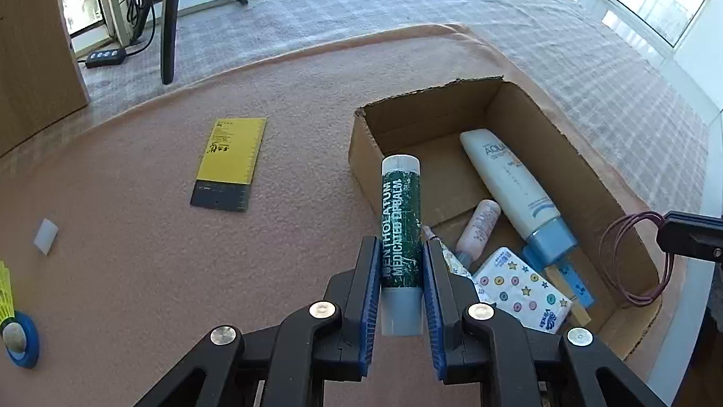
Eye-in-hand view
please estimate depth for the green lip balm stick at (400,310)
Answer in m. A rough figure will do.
0.11
